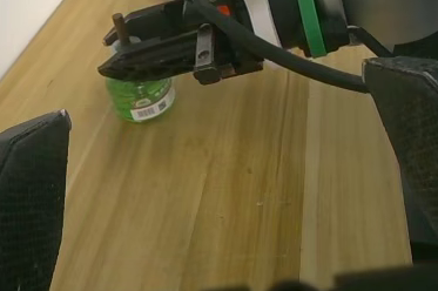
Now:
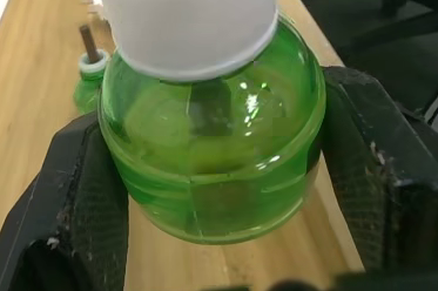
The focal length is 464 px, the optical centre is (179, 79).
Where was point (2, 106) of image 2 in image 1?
[54, 59]
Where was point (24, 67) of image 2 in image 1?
[86, 27]
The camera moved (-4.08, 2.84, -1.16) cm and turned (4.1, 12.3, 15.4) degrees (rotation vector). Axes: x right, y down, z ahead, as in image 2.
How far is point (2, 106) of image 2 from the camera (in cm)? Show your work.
Match in image 1: (54, 59)
Lens distortion: small
With the camera's turn undone = (54, 59) rotated by (-4.1, -12.3, -15.4) degrees = (-57, 143)
Parallax in x = -57 - 2 = -59 px
Pixels from centre = -57 - 179 = -236 px
Depth = (focal length · move right - pixels from centre · move ahead) / parallax = (464 · (-4.08) - (-236) · (-1.16)) / (-59) = (-1893.12 - 273.76) / (-59) = -2166.88 / (-59) = 36.7 cm
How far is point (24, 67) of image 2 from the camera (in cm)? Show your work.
Match in image 1: (86, 27)
Lens distortion: small
With the camera's turn undone = (86, 27) rotated by (-4.1, -12.3, -15.4) degrees = (-29, 100)
Parallax in x = -29 - 24 = -53 px
Pixels from centre = -29 - 179 = -208 px
Depth = (focal length · move right - pixels from centre · move ahead) / parallax = (464 · (-4.08) - (-208) · (-1.16)) / (-53) = (-1893.12 - 241.28) / (-53) = -2134.4 / (-53) = 40.3 cm
